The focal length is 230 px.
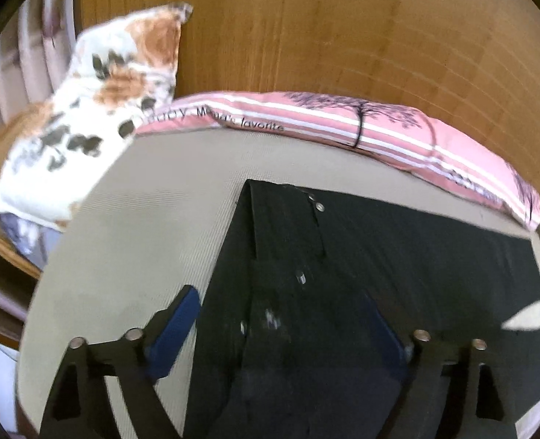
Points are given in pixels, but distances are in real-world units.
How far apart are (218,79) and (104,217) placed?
430 millimetres

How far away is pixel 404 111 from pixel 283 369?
449mm

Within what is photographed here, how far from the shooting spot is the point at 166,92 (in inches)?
17.62

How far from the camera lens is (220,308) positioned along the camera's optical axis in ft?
0.635

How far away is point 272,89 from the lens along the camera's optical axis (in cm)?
48.8

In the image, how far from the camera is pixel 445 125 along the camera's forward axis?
1.064ft

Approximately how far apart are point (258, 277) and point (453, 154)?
0.404 m

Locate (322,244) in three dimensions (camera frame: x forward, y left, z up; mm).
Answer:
(244, -57, -28)

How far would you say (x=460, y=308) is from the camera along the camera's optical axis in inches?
7.82

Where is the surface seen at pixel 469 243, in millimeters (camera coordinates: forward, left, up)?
(274, -342, -40)

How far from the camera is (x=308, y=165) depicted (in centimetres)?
34.1

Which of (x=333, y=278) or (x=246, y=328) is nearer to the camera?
(x=246, y=328)

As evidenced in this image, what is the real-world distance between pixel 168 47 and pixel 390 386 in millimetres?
714

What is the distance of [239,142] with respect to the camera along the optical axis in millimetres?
365

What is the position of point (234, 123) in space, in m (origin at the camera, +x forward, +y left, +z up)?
(0.373, 0.065, 0.171)

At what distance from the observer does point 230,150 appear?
35.2 cm

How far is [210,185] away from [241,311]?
18.1cm

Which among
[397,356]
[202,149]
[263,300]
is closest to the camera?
[397,356]

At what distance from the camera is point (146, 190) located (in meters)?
0.291

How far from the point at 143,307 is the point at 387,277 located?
26.8cm

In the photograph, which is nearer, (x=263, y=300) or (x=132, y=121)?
(x=263, y=300)

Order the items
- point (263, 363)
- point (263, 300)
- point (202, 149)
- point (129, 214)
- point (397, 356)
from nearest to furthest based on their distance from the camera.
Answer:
point (397, 356) → point (263, 363) → point (263, 300) → point (129, 214) → point (202, 149)

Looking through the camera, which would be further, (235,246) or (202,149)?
(202,149)
